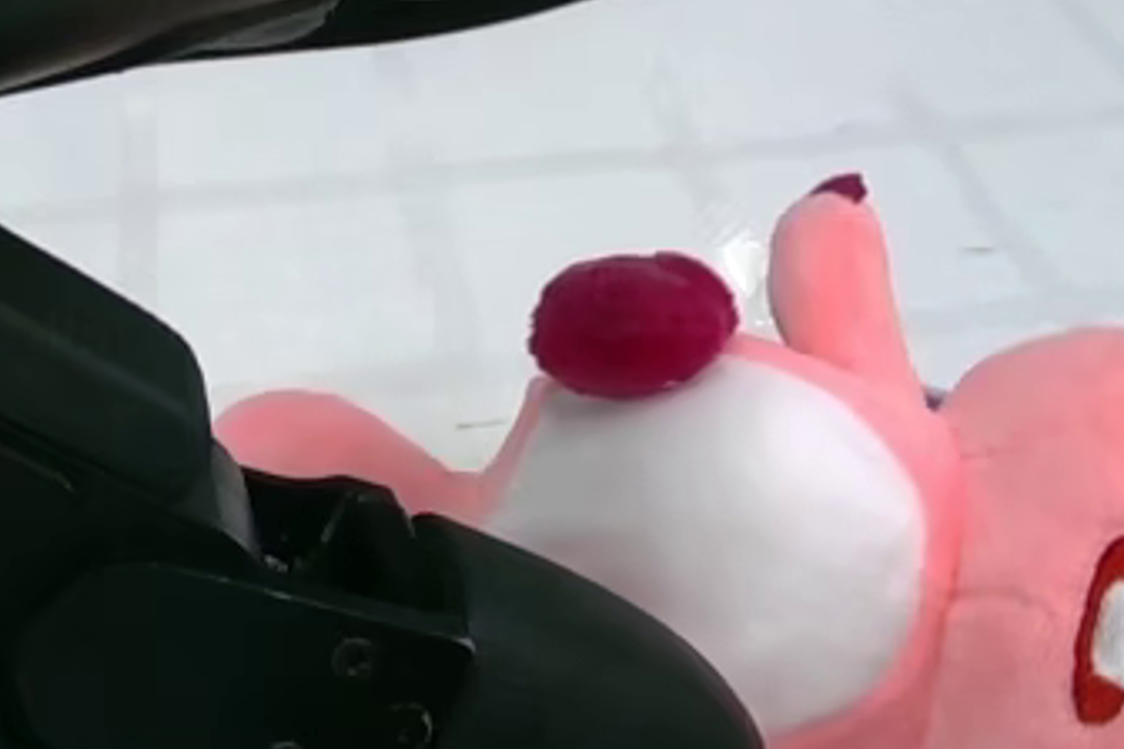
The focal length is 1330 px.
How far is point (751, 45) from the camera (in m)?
0.503
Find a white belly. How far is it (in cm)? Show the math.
Pixel: (734, 503)
Opposite edges: (569, 394), (905, 643)
Span in the image = √((905 - 569)² + (643 - 394)²) = 418 px
Physical span ≈ 6.8 cm
Distance = focal length · physical span / span in the image = 1330 · 6.8 / 418 = 21.6 cm
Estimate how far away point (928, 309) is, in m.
0.392
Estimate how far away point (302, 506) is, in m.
0.111
